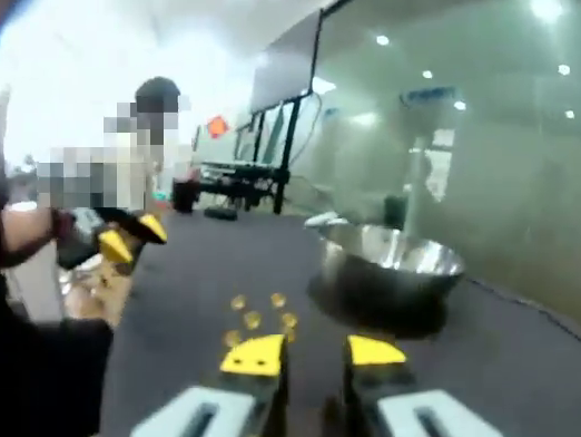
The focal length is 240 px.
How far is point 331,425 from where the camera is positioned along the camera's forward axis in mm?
110

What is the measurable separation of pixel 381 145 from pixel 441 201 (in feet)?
1.183

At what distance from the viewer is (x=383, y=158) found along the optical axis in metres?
0.838

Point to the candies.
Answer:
(253, 319)

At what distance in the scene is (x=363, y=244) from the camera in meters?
0.359

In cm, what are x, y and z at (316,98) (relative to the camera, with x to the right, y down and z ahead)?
(15.1, -77.2, 136.0)

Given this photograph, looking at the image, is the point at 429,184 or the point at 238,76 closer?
the point at 429,184

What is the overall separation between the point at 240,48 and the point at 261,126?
2.227 m

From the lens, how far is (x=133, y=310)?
0.195m

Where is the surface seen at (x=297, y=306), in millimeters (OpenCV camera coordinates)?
(7, 106, 272)

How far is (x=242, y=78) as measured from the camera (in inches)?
114.55

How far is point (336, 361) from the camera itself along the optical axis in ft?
0.587

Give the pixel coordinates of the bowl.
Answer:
(390, 266)

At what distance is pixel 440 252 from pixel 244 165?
2.448 ft

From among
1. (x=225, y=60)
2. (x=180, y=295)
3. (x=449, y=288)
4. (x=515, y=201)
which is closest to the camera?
(x=449, y=288)

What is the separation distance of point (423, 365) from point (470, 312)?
0.606ft

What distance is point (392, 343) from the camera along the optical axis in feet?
0.676

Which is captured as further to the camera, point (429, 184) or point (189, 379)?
point (429, 184)

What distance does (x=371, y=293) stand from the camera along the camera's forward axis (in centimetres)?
21.5
